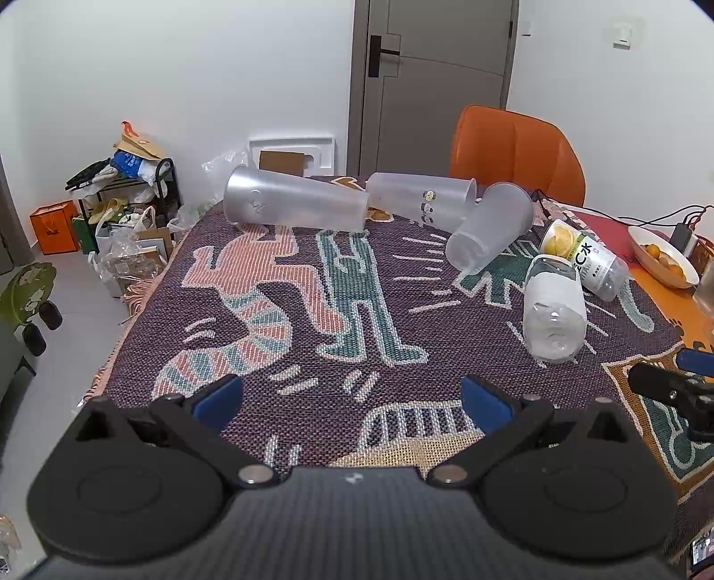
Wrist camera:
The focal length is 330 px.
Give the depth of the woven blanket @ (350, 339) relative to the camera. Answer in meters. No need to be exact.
0.29 meters.
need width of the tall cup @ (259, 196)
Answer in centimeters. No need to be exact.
6 centimeters
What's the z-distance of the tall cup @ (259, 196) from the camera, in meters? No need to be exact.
Somewhere near 0.39 meters.
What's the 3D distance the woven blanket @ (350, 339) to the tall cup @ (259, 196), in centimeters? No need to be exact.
22 centimeters or so.
